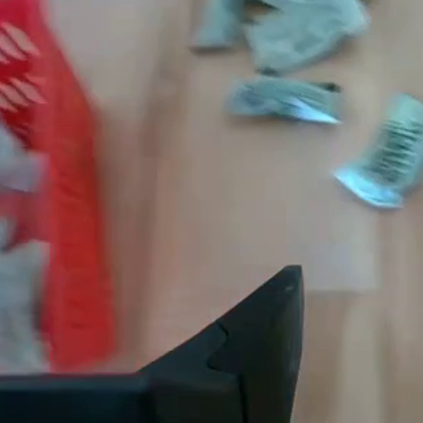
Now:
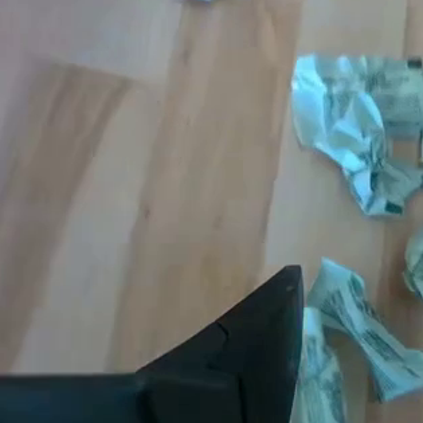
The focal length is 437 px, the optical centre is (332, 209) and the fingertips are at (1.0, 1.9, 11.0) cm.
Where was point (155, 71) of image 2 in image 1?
[365, 277]
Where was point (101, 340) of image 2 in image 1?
out of view
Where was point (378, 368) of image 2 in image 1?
out of view
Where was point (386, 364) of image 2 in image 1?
out of view
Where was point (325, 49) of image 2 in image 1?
out of view
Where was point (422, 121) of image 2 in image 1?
out of view
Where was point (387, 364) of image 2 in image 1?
out of view
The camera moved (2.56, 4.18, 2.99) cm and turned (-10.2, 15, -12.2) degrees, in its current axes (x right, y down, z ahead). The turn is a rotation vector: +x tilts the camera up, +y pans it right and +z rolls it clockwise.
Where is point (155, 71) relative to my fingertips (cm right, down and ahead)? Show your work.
Match in image 1: (365, 277)
Lens distortion: small
Without the rotation = (365, 277) rotated by (10.2, -15, 12.2) degrees = (243, 192)
Disparity in y = 192 - 71 = 121 px
Pixels from centre = 192 - 209 = -17 px
Depth = (focal length × move down - pixels from centre × move ahead) / disparity = (437 × 4.18 - (-17) × 2.99) / 121 = (1826.66 - (-50.83)) / 121 = 1877.49 / 121 = 15.5 cm
Right of the camera = (x - centre x) × depth / focal length = (155 - 332) × 15.5 / 437 = -6.3 cm
Down from the camera = (y - centre y) × depth / focal length = (71 - 209) × 15.5 / 437 = -4.9 cm
Offset = (right, down, depth) - fingertips = (-6.3, -4.9, 15.5) - (1.0, 1.9, 11.0) = (-7.3, -6.8, 4.5) cm
Between the fingers? no
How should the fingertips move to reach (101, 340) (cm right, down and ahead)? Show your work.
Match in image 1: out of view, so can't triangulate
Depth ≈ 13.3 cm
Right of the camera = (x - centre x) × depth / focal length = (101 - 332) × 13.3 / 437 = -7.0 cm
Down from the camera = (y - centre y) × depth / focal length = (340 - 209) × 13.3 / 437 = 4.0 cm
Offset = (right, down, depth) - fingertips = (-7.0, 4.0, 13.3) - (1.0, 1.9, 11.0) = (-8.0, 2.1, 2.3) cm
Between the fingers? no
